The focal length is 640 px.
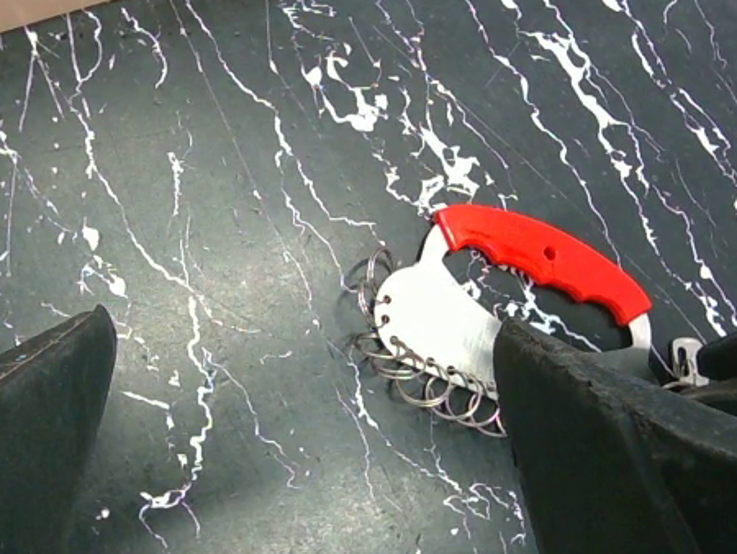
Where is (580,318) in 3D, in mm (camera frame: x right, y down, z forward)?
(99, 19, 314)

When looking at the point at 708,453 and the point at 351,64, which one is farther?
the point at 351,64

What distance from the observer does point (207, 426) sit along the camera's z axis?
0.787 feet

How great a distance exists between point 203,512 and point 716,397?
0.202m

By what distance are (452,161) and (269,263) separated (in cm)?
10.5

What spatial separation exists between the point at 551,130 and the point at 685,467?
0.282 m

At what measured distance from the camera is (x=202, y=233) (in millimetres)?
256

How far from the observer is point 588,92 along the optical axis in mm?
351

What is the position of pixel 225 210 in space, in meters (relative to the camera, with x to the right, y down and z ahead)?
(-0.059, -0.027, 0.261)

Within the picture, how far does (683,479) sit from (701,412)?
20 millimetres

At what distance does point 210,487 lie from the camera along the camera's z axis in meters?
0.236

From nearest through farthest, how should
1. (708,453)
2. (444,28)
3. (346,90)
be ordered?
(708,453) < (346,90) < (444,28)

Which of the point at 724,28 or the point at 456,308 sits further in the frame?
the point at 724,28

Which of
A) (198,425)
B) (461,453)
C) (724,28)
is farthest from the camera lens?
(724,28)

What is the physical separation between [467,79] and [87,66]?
181 millimetres

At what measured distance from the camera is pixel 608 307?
0.318 meters

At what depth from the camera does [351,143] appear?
0.954 ft

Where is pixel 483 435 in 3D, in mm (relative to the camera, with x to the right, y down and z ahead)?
(48, 67, 282)

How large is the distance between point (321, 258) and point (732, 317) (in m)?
0.223

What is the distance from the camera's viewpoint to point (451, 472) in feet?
0.893

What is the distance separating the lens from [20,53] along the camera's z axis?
0.244 meters

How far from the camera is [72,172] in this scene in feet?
0.793

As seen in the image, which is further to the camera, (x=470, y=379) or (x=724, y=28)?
(x=724, y=28)
